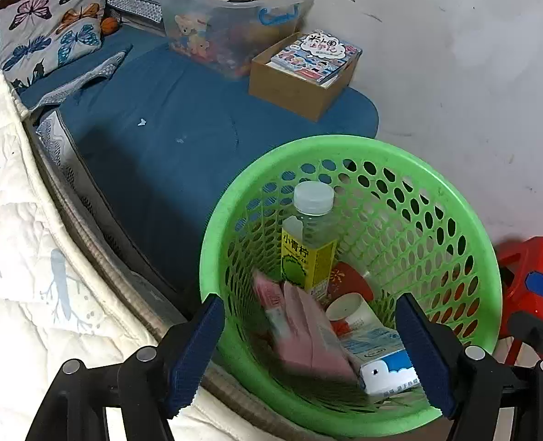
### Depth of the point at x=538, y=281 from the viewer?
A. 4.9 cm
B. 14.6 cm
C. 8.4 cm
B.

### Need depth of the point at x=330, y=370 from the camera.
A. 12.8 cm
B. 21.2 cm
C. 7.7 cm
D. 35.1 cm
B.

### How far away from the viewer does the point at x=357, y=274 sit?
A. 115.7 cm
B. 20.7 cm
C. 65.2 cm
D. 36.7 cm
D.

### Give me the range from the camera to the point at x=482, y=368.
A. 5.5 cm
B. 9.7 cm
A.

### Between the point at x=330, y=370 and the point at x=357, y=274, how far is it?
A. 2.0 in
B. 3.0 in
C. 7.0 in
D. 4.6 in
C.

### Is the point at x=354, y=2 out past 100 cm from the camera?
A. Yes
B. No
B.

